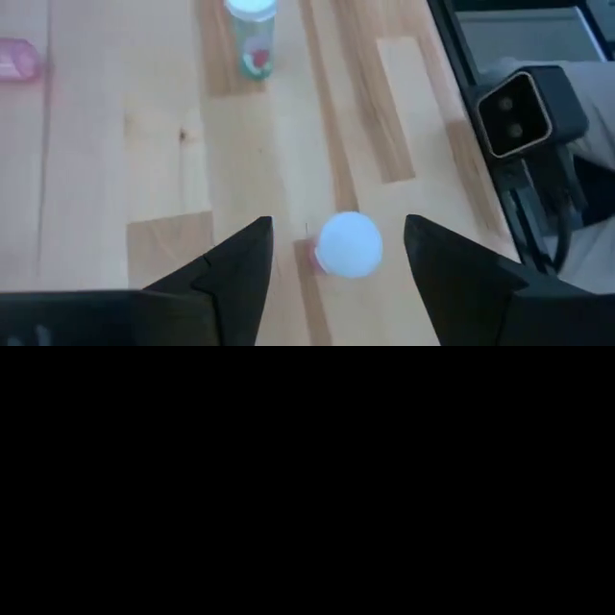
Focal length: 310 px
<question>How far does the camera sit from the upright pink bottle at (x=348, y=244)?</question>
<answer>12.4 cm</answer>
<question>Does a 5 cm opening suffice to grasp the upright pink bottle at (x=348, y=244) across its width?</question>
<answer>yes</answer>
